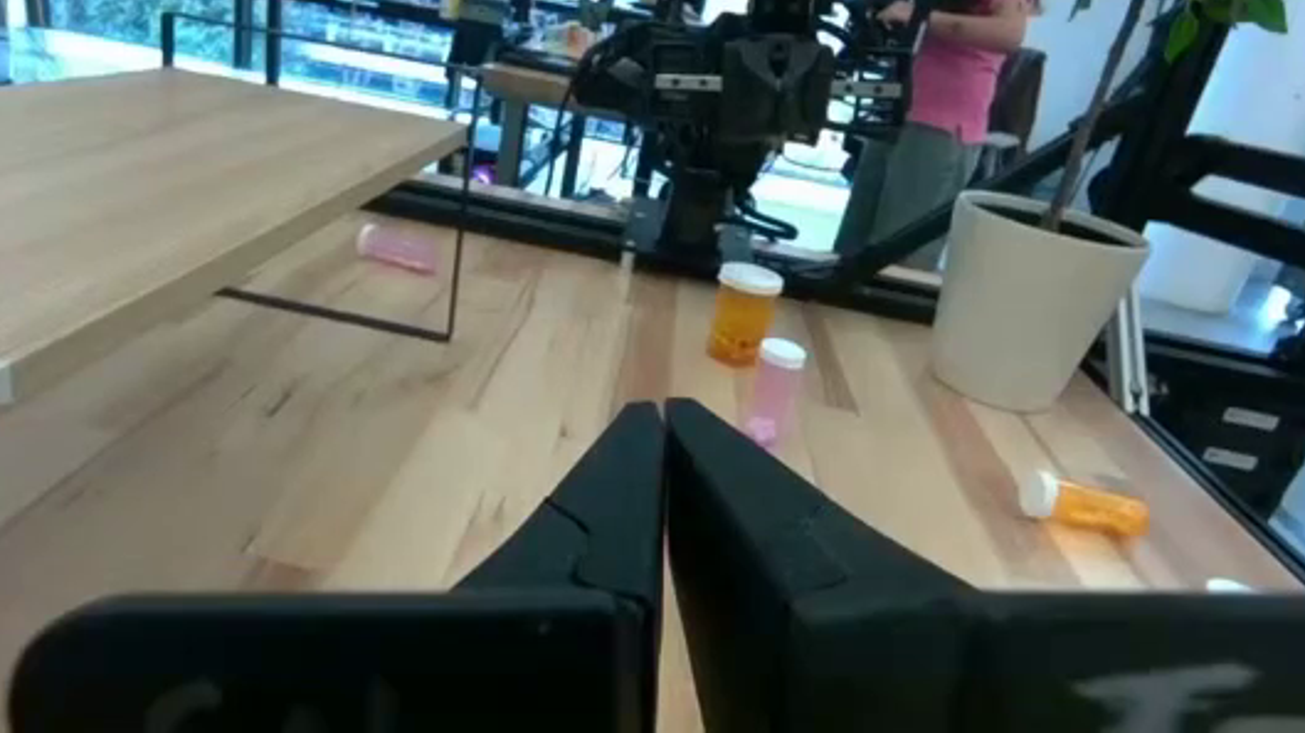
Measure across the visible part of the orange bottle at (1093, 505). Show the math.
Physical span ≈ 7.1 cm
Edge pixels: (1022, 490), (1148, 517)
Span in pixels = √((1148 - 1022)² + (517 - 490)²) = 129 px
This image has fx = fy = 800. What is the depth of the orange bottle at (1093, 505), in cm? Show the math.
Depth = focal length · physical span / span in pixels = 800 · 7.1 / 129 = 44.0 cm
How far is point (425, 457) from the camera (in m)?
0.412
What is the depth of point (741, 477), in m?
0.079
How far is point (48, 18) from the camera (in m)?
4.270
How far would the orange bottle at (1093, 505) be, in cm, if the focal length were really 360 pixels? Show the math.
Depth = focal length · physical span / span in pixels = 360 · 7.1 / 129 = 19.8 cm
